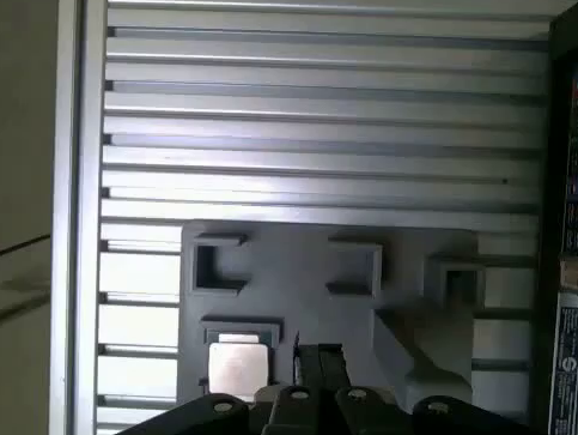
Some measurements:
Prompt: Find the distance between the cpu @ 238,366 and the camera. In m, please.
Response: 0.334 m

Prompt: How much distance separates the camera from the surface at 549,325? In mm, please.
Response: 337 mm

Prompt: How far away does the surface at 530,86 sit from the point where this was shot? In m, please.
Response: 0.348 m

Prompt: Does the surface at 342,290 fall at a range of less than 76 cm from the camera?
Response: yes

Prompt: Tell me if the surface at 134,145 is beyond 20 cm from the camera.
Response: yes

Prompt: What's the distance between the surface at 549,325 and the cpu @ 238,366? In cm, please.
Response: 22.3 cm

